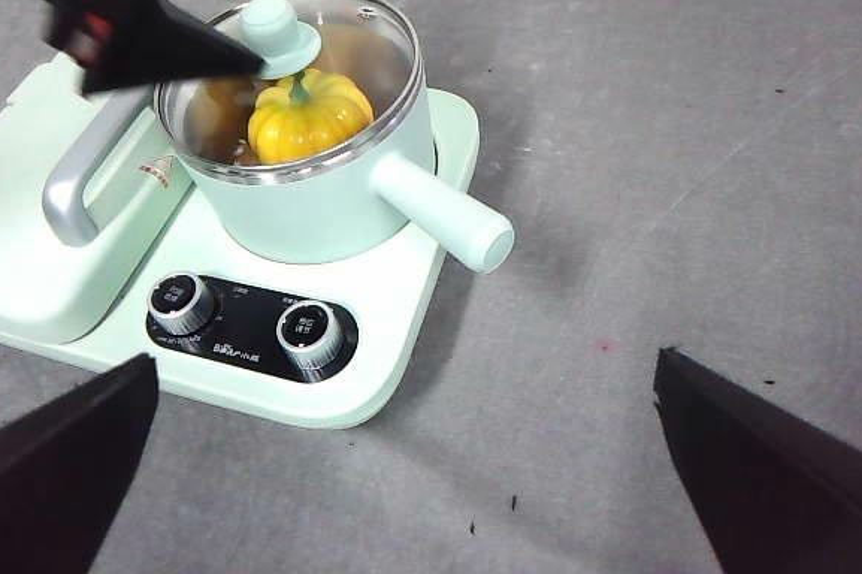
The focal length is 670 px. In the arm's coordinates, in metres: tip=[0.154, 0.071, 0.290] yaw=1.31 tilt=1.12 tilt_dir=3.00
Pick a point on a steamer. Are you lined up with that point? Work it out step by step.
Steamer: at (333, 208)
Spot straight below the gripper: below the picture
Offset right in the picture ≈ -0.077 m
Offset up in the picture ≈ 0.195 m
Picture right, in the arm's axes = (cos(yaw), sin(yaw)) = (cos(1.31), sin(1.31)) = (0.258, 0.966)
Picture up, in the arm's axes = (-sin(yaw), cos(yaw)) = (-0.966, 0.258)
Move = offset right × picture right + offset up × picture up = -0.077 × (0.258, 0.966) + 0.195 × (-0.966, 0.258) = (-0.208, -0.024) m
Target = tip + move = (0.154, 0.071) + (-0.208, -0.024) = (-0.054, 0.047) m
Distance to move = √((-0.208)² + (-0.024)²) = 0.209 m
Lined up (within 0.02 m)? 0.209 ≥ 0.02, so no
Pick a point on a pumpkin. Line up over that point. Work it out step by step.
Pumpkin: at (308, 114)
Spot straight below the gripper: below the picture
Offset right in the picture ≈ -0.096 m
Offset up in the picture ≈ 0.269 m
Picture right, in the arm's axes = (cos(yaw), sin(yaw)) = (cos(1.31), sin(1.31)) = (0.258, 0.966)
Picture up, in the arm's axes = (-sin(yaw), cos(yaw)) = (-0.966, 0.258)
Move = offset right × picture right + offset up × picture up = -0.096 × (0.258, 0.966) + 0.269 × (-0.966, 0.258) = (-0.285, -0.023) m
Target = tip + move = (0.154, 0.071) + (-0.285, -0.023) = (-0.131, 0.048) m
Distance to move = √((-0.285)² + (-0.023)²) = 0.286 m
Lined up already (within 0.02 m)? 0.286 ≥ 0.02, so no
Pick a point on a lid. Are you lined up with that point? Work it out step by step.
Lid: at (363, 29)
Spot straight below the gripper: below the picture
Offset right in the picture ≈ -0.055 m
Offset up in the picture ≈ 0.310 m
Picture right, in the arm's axes = (cos(yaw), sin(yaw)) = (cos(1.31), sin(1.31)) = (0.258, 0.966)
Picture up, in the arm's axes = (-sin(yaw), cos(yaw)) = (-0.966, 0.258)
Move = offset right × picture right + offset up × picture up = -0.055 × (0.258, 0.966) + 0.310 × (-0.966, 0.258) = (-0.314, 0.027) m
Target = tip + move = (0.154, 0.071) + (-0.314, 0.027) = (-0.160, 0.098) m
Distance to move = √((-0.314)² + 0.027²) = 0.315 m
Lined up (within 0.02 m)? 0.315 ≥ 0.02, so no
